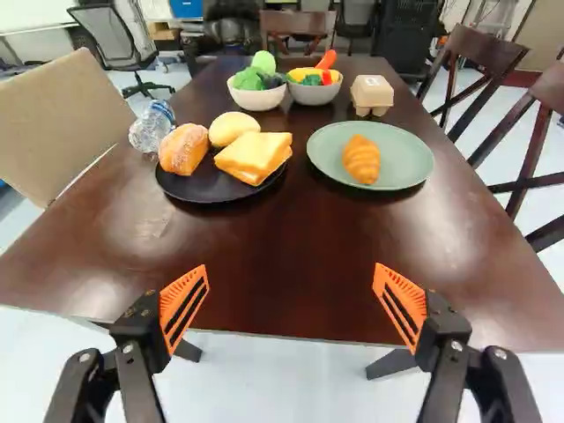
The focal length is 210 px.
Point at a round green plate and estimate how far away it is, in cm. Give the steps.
Pixel: (410, 165)
Endpoints: (307, 155), (432, 155)
Size in pixels = 432 - 307 = 125 px
True size: about 25.2 cm
Depth = focal length * true size / size in pixels = 210 * 25.2 / 125 = 42.3 cm
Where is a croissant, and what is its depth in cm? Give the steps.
Pixel: (360, 159)
Endpoints: (342, 159), (380, 159)
Size in pixels = 380 - 342 = 38 px
True size: about 6.8 cm
Depth = focal length * true size / size in pixels = 210 * 6.8 / 38 = 37.6 cm
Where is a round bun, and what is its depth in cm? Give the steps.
Pixel: (233, 127)
Endpoints: (208, 137), (252, 117)
Size in pixels = sqrt((252 - 208)^2 + (137 - 117)^2) = 48 px
True size: about 10.0 cm
Depth = focal length * true size / size in pixels = 210 * 10.0 / 48 = 43.8 cm
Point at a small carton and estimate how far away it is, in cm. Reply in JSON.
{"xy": [372, 95], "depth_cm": 53.3}
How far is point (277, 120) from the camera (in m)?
0.564
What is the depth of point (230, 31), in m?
2.284
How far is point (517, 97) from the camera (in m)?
2.590
